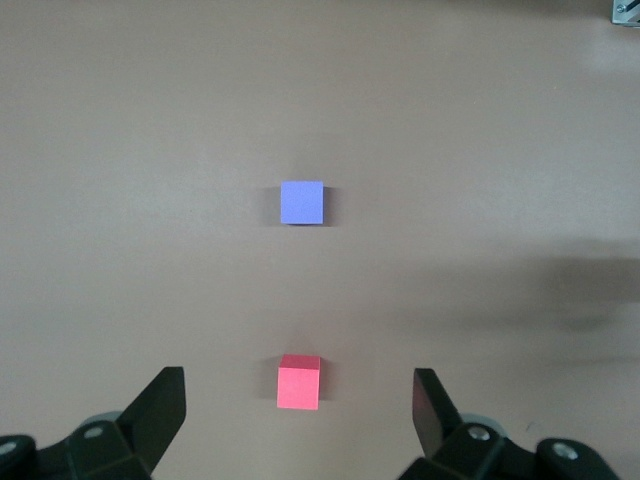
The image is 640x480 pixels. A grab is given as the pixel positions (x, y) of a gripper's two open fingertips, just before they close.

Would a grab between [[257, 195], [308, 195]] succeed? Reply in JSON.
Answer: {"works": false, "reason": "finger_hits_object"}

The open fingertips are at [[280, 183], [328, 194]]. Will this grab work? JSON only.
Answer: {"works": true}

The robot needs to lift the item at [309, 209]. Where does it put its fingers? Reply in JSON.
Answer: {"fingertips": [[277, 203], [329, 203]]}

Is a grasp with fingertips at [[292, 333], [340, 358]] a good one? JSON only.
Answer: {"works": false, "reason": "misses"}

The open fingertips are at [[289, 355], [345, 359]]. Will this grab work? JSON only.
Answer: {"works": false, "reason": "finger_hits_object"}

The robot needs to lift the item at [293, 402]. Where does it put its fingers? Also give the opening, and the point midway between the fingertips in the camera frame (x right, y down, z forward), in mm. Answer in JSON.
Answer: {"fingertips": [[274, 379], [325, 381]], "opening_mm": 79, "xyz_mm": [-36, 211, 599]}

